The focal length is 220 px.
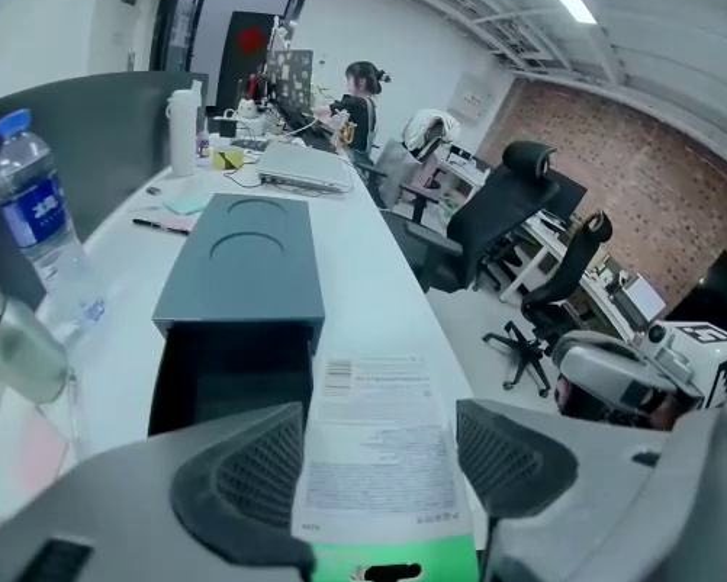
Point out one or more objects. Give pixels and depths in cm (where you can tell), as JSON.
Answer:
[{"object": "water bottle", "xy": [37, 208]}, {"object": "smaller clear bottle", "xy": [2, 340]}, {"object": "open box", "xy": [228, 367], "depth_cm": 19.5}]

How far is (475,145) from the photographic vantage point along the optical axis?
3176mm

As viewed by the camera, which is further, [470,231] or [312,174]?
[470,231]

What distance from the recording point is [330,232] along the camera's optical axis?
1.411 ft

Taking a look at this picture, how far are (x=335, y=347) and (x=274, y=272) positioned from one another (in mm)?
111

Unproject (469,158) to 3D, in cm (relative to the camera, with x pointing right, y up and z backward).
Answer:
(168.4, 218.6, -304.2)

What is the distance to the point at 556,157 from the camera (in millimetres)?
1962

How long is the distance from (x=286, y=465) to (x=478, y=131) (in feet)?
14.751

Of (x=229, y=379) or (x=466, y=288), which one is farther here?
(x=466, y=288)

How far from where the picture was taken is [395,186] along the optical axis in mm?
1505

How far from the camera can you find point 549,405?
1205mm

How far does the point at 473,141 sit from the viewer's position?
10.232 feet

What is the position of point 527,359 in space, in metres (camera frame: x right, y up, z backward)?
(1.197, -0.496, -1.307)

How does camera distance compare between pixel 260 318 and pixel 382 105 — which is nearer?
pixel 260 318

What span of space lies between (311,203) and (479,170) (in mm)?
3792

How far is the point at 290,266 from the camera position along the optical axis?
229 mm

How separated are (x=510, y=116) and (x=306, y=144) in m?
3.726

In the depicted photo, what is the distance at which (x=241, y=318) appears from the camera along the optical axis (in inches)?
6.71
